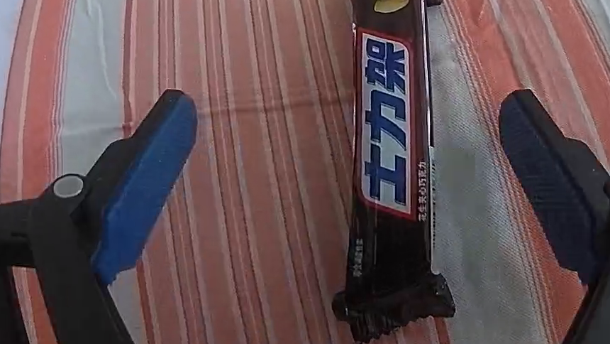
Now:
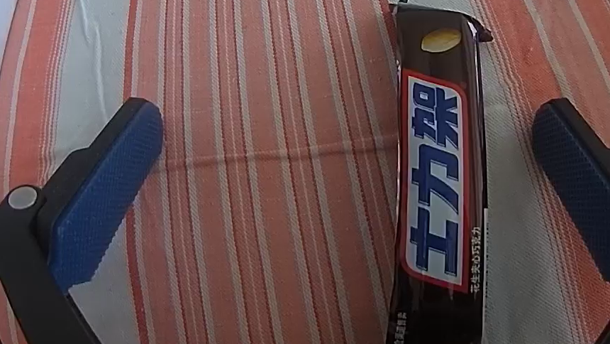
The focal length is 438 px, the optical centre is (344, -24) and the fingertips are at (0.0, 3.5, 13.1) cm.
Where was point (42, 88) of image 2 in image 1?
[51, 62]
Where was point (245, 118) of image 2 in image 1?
[227, 76]
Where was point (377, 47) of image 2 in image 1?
[341, 13]
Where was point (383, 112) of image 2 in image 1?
[345, 68]
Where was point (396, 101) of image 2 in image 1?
[354, 55]
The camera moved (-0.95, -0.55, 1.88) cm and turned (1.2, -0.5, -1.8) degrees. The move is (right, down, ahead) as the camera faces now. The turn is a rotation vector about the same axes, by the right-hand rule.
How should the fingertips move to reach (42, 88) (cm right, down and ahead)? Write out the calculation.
Same point in image 1: (51, 62)
Lens distortion: too large to triangulate
Estimated depth ≈ 11.4 cm
Right of the camera ≈ -9.8 cm
Down from the camera ≈ 3.6 cm
Offset = (right, down, depth) - fingertips = (-9.8, 3.6, 11.4) - (0.0, 3.5, 13.1) = (-9.8, 0.1, -1.7) cm
Between the fingers? no
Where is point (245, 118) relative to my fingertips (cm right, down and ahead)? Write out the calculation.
Same point in image 1: (227, 76)
Lens distortion: too large to triangulate
Estimated depth ≈ 11.2 cm
Right of the camera ≈ -2.7 cm
Down from the camera ≈ 3.8 cm
Offset = (right, down, depth) - fingertips = (-2.7, 3.8, 11.2) - (0.0, 3.5, 13.1) = (-2.7, 0.3, -1.9) cm
Between the fingers? maybe
